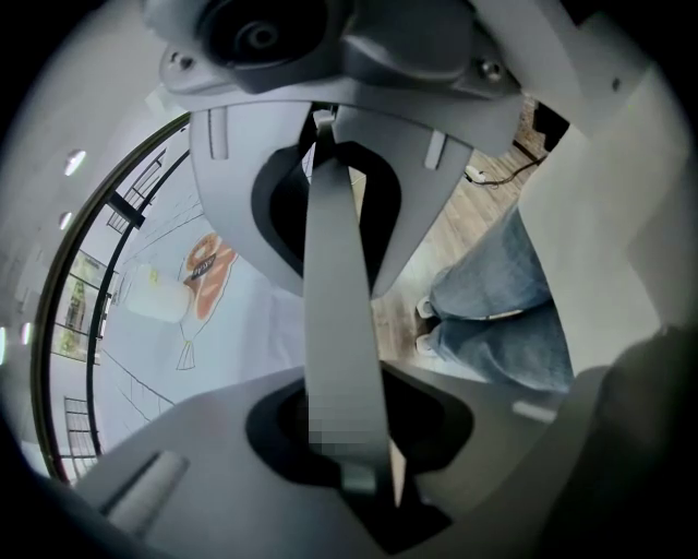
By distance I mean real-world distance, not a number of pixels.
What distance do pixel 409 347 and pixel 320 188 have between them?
2.787 feet

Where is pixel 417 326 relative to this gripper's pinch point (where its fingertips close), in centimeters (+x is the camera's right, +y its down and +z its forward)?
(32.4, 19.6, 68.4)

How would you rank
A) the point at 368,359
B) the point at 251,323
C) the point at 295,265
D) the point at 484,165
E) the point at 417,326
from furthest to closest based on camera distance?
the point at 484,165
the point at 417,326
the point at 251,323
the point at 295,265
the point at 368,359

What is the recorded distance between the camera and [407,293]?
0.869 m

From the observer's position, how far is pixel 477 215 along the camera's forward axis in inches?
40.07

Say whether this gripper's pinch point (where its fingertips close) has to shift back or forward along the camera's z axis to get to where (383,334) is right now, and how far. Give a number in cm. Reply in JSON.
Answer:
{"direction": "forward", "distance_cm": 69.2}

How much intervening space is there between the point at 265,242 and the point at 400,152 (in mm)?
74

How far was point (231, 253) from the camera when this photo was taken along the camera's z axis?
0.172 m

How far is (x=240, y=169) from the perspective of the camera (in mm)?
49

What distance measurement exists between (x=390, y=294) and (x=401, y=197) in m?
0.841

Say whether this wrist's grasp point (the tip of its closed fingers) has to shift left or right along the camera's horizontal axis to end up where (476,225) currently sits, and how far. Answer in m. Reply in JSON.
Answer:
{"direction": "right", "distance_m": 0.873}

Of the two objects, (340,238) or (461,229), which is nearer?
(340,238)

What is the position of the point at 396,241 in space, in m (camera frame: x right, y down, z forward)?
(0.025, -0.021, 0.090)

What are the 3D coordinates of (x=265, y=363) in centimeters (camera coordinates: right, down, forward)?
(-7.1, 6.9, 11.7)

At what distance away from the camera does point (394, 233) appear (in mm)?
85

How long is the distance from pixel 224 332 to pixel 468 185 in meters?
1.776

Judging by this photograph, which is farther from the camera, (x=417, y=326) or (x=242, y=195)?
(x=417, y=326)

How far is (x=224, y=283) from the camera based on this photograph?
15.6cm

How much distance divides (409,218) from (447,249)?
1.038 metres

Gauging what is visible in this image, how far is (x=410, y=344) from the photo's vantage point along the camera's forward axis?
766mm

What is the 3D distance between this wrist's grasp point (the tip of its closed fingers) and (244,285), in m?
0.133

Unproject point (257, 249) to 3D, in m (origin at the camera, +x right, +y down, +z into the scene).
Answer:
(-0.051, -0.016, 0.080)

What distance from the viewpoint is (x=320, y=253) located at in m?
0.064

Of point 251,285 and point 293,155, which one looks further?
point 251,285

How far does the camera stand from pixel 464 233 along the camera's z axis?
0.969m

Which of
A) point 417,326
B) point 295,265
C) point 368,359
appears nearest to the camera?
point 368,359

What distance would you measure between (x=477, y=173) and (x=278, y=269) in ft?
6.438
